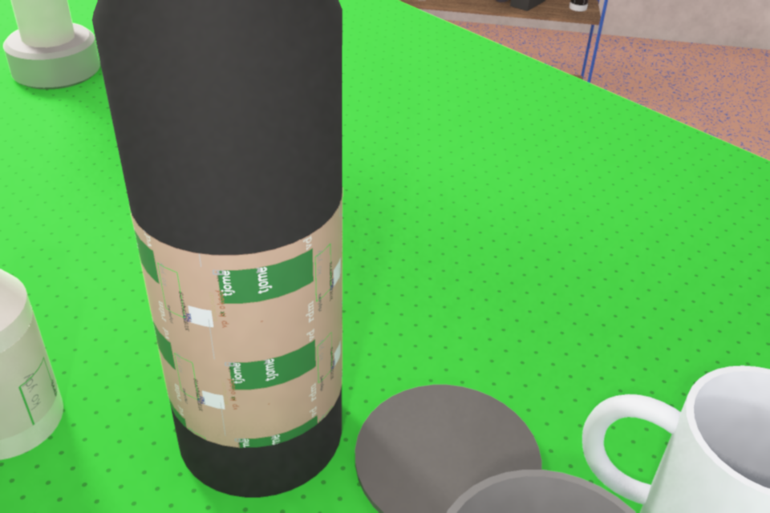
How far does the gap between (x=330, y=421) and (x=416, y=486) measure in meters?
0.06

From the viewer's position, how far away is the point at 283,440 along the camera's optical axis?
372 millimetres

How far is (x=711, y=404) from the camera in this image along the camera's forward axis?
355 mm

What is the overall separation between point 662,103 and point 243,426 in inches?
100.98

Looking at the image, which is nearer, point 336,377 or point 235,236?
point 235,236

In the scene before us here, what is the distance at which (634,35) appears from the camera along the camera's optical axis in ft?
10.09

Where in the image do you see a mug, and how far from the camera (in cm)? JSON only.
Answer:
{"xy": [686, 455], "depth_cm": 32.2}

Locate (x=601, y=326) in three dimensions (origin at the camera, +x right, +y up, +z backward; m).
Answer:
(0.138, -0.044, -0.500)

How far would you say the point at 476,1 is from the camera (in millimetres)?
2098

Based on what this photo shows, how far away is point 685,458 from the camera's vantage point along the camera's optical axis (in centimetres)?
32.3

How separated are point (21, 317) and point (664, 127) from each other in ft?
1.82

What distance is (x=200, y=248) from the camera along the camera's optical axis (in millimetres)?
296

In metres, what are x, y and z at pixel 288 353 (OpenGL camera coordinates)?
(-0.041, -0.041, -0.338)

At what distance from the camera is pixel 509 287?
527 mm

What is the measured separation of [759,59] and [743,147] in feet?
2.36

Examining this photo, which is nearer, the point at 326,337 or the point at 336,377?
the point at 326,337

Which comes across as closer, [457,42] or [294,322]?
[294,322]

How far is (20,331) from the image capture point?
0.38 meters
